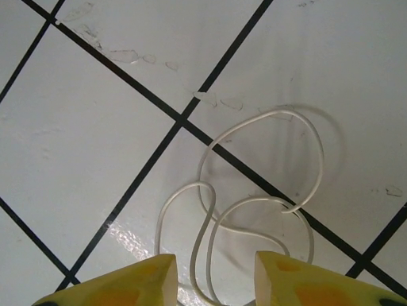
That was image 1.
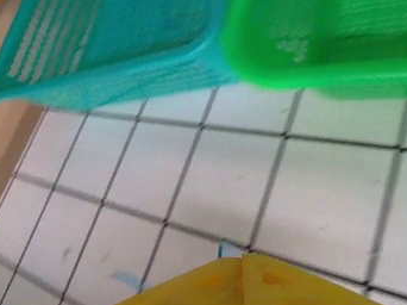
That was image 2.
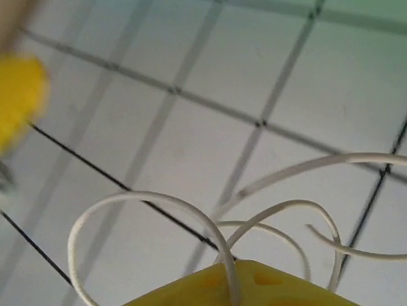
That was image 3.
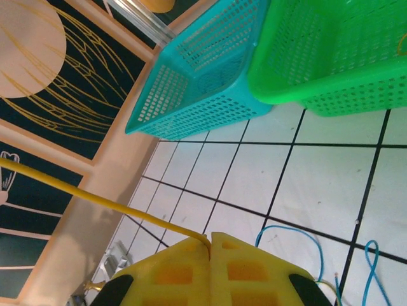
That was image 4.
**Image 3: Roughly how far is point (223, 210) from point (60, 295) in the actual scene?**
Roughly 18.7 cm

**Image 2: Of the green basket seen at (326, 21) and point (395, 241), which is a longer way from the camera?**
The green basket seen at (326, 21)

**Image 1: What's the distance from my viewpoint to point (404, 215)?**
Roughly 12.3 cm

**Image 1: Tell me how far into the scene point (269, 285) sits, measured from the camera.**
Roughly 7.2 cm

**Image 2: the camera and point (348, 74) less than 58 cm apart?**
Yes

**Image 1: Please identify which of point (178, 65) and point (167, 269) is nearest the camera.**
Point (167, 269)

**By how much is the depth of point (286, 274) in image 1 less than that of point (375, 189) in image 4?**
15.8 cm

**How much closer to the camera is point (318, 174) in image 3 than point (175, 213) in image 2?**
17.6 cm

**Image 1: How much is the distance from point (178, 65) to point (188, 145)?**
Roughly 4.0 cm

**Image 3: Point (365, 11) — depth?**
Roughly 28.5 cm

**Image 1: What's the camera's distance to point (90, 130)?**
Roughly 16.5 cm

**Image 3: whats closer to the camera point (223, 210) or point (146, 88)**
Point (223, 210)

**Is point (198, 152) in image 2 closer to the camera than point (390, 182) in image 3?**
No

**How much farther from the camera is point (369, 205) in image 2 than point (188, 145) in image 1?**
18.8 cm

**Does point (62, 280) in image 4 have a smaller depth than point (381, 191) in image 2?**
No

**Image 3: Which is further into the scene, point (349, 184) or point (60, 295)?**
Point (60, 295)

